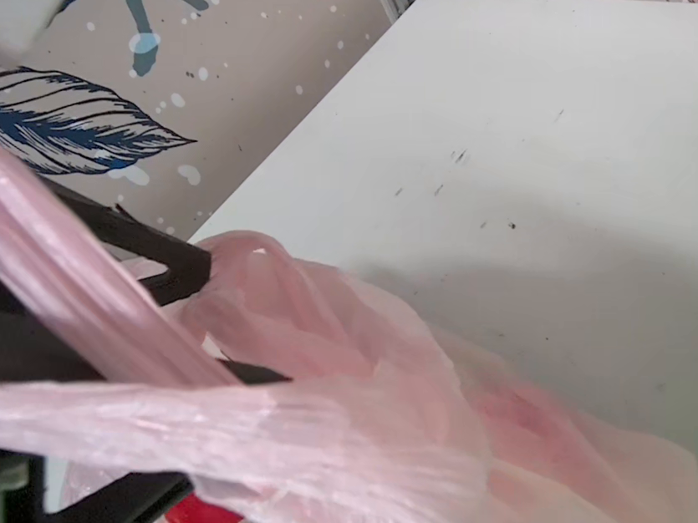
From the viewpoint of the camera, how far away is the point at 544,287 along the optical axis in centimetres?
36.1

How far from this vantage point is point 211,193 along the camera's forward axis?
0.70m

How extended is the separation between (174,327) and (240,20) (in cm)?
59.0

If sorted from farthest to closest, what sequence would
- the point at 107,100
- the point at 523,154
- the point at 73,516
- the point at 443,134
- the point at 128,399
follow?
the point at 107,100
the point at 443,134
the point at 523,154
the point at 73,516
the point at 128,399

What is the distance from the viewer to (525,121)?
0.47 m

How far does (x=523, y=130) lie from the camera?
1.505 ft

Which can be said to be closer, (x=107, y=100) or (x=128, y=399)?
(x=128, y=399)

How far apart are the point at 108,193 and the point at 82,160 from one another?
39 millimetres

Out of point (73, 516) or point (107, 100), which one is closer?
point (73, 516)

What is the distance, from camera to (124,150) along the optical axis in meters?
0.63

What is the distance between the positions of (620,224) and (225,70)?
18.68 inches

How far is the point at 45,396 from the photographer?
114mm

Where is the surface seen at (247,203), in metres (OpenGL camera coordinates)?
(-0.098, 0.056, -0.608)

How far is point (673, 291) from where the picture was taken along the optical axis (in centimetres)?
31.2

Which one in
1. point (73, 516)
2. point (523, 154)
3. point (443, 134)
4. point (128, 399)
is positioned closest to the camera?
point (128, 399)

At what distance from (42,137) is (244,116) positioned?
20.2 centimetres

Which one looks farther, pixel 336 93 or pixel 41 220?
pixel 336 93

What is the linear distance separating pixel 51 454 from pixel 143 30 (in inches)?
22.41

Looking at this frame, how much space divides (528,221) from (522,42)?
224 millimetres

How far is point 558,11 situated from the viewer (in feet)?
1.75

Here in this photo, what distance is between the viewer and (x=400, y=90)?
1.934ft

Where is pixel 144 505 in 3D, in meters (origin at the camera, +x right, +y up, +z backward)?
(-0.048, -0.056, -0.150)

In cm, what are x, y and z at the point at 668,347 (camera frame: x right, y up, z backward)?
(18.3, -4.6, -29.6)
